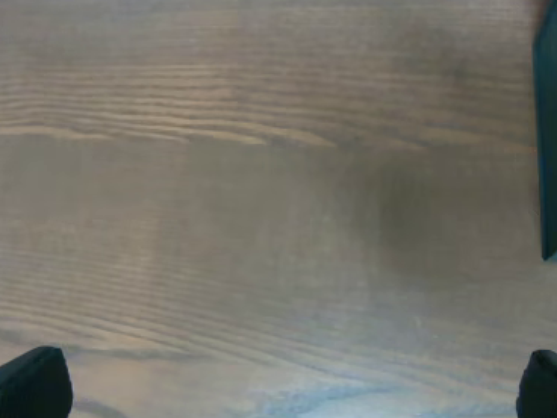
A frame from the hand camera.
The point at (544,336): less than 63 centimetres from camera? True or false?
true

distance from camera to the point at (223,355)? Use cm.
38.4 centimetres

Work out how far the point at (26,180) is from the point at (100,106). Use cm.
10.2 centimetres

What's the depth of the point at (212,315) in this frame? Use cm.
39.6 centimetres

Let me check the distance from the point at (544,336) to the point at (332,44). Use cm.
29.2 centimetres

Find out if the point at (26,180) is farther than 30 centimetres from the camera
True or false?
true

How distant is the point at (223,355) from the point at (212,315)? Use cm.
3.2 centimetres

Report the depth value at the point at (332,44). Use cm.
44.1 centimetres

